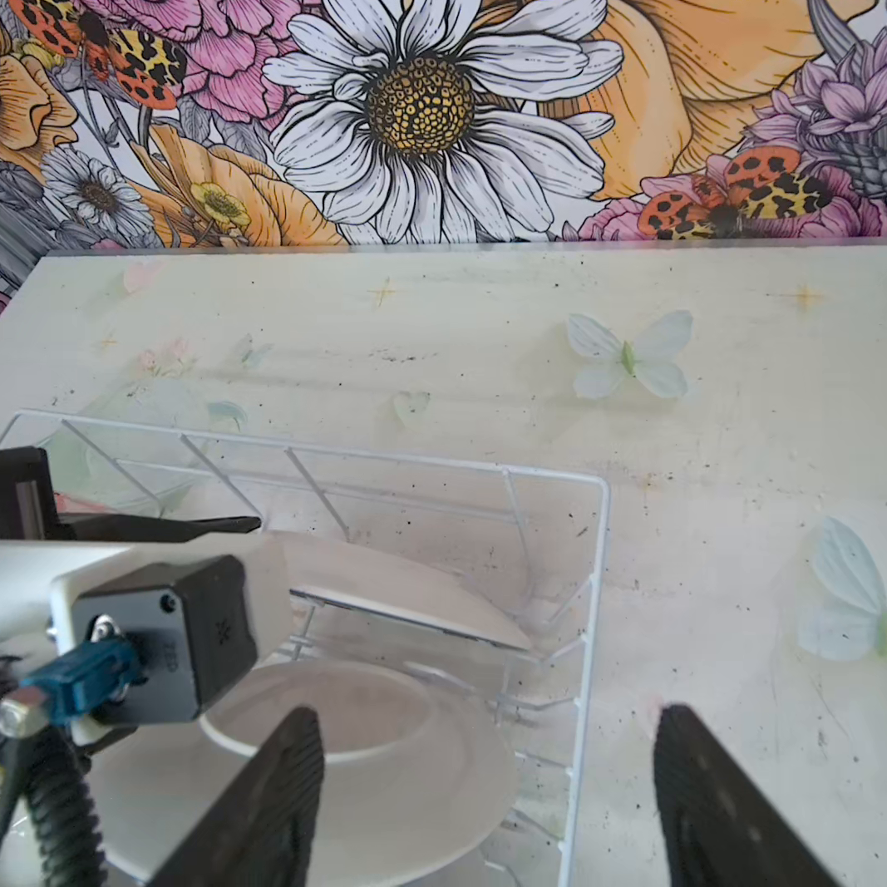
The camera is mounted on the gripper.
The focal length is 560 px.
**Question:** how far r the fingers from the dish rack at (511,524)
1: 6.3 in 2: 24.9 in 3: 12.5 in
**Answer:** 3

